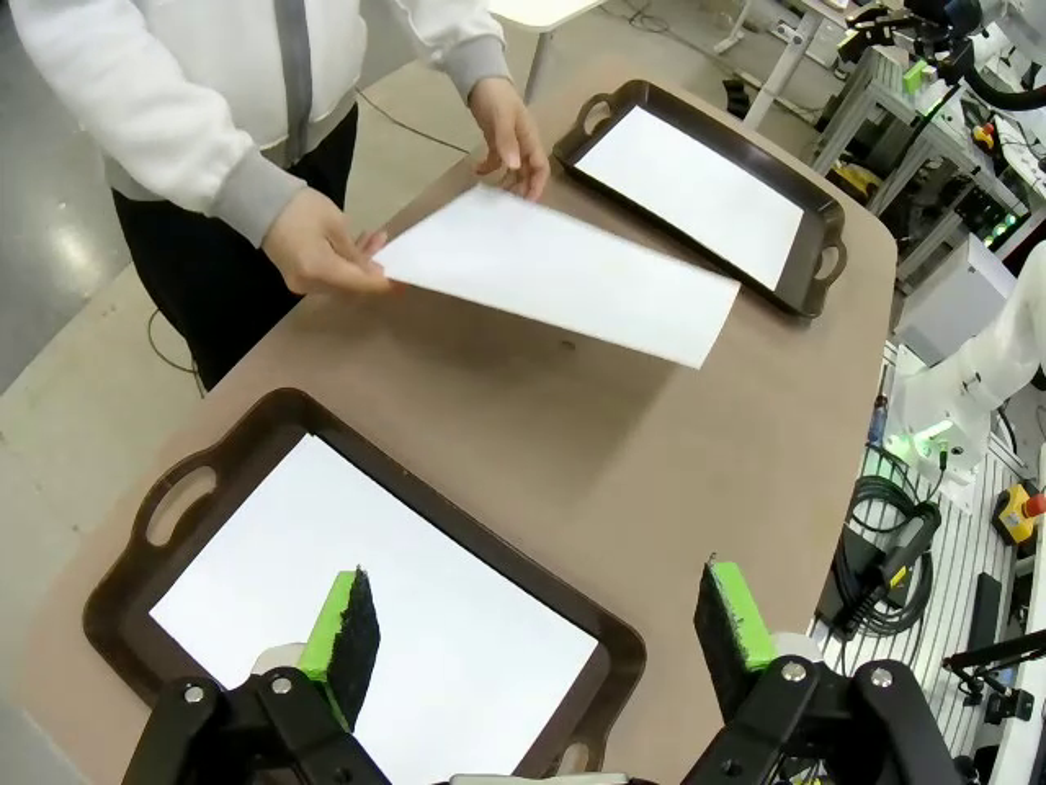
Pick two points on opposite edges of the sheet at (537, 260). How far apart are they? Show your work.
Real size ≈ 30.7 cm
Edges: (416, 225), (727, 317)
Size in the image = sqrt((727 - 416)^2 + (317 - 225)^2) = 324 px
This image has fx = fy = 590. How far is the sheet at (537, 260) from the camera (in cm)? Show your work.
Depth = focal length * real size / size in the image = 590 * 30.7 / 324 = 55.9 cm
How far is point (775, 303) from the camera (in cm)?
66.7
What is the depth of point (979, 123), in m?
1.595
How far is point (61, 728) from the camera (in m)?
0.328
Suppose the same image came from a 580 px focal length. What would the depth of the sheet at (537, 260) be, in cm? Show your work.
Depth = focal length * real size / size in the image = 580 * 30.7 / 324 = 55.0 cm
